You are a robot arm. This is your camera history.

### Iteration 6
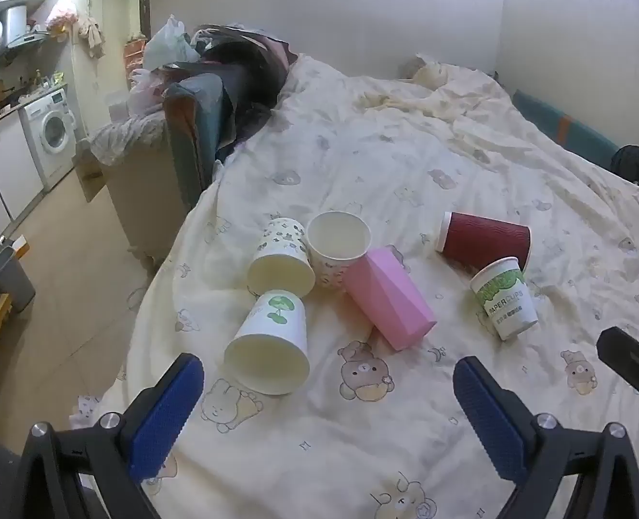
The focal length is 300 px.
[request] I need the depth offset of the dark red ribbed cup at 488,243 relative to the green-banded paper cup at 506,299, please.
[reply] Relative to the camera, the dark red ribbed cup at 488,243 is deeper than the green-banded paper cup at 506,299 by 58 mm.
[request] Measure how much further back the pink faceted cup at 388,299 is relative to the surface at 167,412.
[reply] Measured from the camera, the pink faceted cup at 388,299 sits behind the surface at 167,412 by 203 mm.
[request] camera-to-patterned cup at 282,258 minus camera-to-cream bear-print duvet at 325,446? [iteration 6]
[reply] Relative to the cream bear-print duvet at 325,446, the patterned cup at 282,258 is further back by 86 mm.
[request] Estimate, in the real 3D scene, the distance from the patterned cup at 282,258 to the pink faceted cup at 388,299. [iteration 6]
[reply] Measured in 3D, the distance from the patterned cup at 282,258 to the pink faceted cup at 388,299 is 111 mm.

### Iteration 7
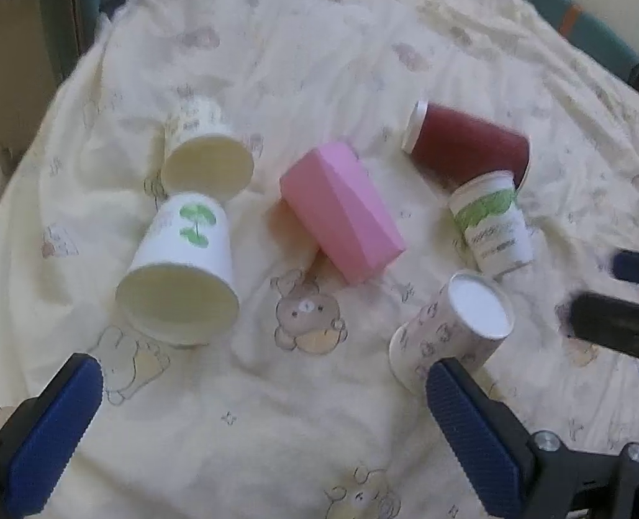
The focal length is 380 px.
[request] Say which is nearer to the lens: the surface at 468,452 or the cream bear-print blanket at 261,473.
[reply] Depth-wise, of the surface at 468,452 and the cream bear-print blanket at 261,473, the nearer is the surface at 468,452.
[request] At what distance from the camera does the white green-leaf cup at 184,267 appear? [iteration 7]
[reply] By my estimate, the white green-leaf cup at 184,267 is 185 mm from the camera.
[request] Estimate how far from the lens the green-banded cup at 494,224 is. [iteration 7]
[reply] The camera is separated from the green-banded cup at 494,224 by 309 mm.
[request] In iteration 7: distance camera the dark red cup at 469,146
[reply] The photo places the dark red cup at 469,146 at a depth of 347 mm.
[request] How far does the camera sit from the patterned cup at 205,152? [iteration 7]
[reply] The patterned cup at 205,152 lies at roughly 256 mm from the camera.
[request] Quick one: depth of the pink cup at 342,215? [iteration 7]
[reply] The depth of the pink cup at 342,215 is 267 mm.
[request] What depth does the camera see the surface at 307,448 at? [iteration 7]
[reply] The distance between the lens and the surface at 307,448 is 198 mm.
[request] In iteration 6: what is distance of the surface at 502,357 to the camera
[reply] The distance between the lens and the surface at 502,357 is 277 mm.
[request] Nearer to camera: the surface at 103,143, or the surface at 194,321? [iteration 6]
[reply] Between the surface at 103,143 and the surface at 194,321, the one closer to the camera is the surface at 194,321.
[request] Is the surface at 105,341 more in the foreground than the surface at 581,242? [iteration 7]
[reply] Yes
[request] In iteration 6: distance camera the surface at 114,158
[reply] The z-distance from the camera to the surface at 114,158 is 617 mm.
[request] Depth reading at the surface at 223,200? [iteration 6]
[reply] The z-distance from the camera to the surface at 223,200 is 392 mm.
